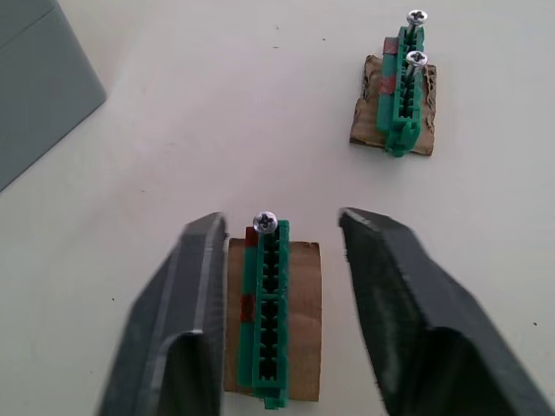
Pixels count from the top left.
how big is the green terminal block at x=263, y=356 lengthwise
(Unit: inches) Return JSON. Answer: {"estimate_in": 1.7}
